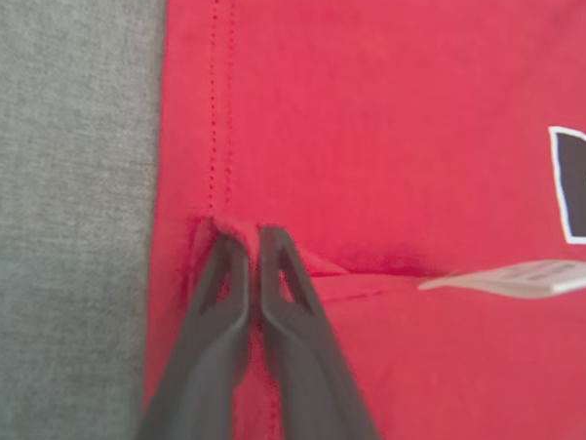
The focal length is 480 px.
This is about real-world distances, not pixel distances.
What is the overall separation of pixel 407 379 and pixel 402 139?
64 mm

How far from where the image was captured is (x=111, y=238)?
0.102 meters

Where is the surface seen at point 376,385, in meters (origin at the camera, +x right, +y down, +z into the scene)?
(0.020, 0.040, 0.124)

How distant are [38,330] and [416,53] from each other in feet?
0.412

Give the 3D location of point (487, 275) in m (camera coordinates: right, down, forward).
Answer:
(0.055, 0.016, 0.143)

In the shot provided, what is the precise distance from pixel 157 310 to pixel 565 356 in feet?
0.415

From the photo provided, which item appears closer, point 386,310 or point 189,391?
point 189,391

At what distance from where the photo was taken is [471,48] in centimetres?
15.9

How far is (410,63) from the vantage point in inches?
5.71

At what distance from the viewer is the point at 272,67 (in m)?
0.122

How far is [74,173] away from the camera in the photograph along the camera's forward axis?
0.325 ft

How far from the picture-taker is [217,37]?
117 mm

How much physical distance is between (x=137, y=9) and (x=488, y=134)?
0.112 m

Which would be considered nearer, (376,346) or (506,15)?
(376,346)

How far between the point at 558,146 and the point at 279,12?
0.112 meters

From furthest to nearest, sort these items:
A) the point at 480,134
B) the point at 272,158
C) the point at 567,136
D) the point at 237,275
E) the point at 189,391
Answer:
the point at 567,136 > the point at 480,134 > the point at 272,158 > the point at 237,275 > the point at 189,391

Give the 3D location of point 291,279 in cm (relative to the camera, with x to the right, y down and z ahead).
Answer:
(-0.1, 1.1, 9.0)

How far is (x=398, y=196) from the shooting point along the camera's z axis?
0.136m

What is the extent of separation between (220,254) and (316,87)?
5.8 centimetres

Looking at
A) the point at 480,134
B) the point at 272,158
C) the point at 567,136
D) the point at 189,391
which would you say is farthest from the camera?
the point at 567,136

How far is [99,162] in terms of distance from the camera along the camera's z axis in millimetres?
102

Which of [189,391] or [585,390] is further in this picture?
[585,390]

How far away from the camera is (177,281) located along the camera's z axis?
107 millimetres
